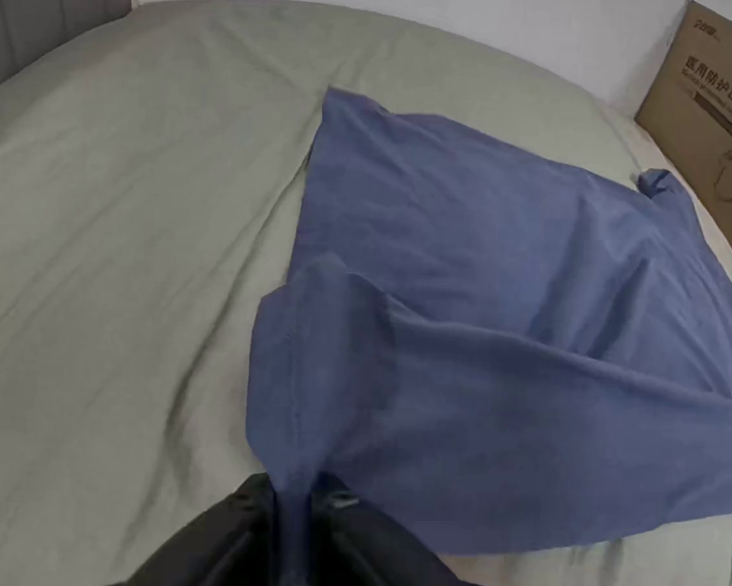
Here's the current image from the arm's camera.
1. Camera distance of the point at (438,371)?
About 18.3 cm
2. Camera distance of the point at (425,371)?
About 18.2 cm
3. Camera distance of the point at (262,255)?
About 21.2 cm
4. Camera distance of the point at (168,144)?
About 26.4 cm
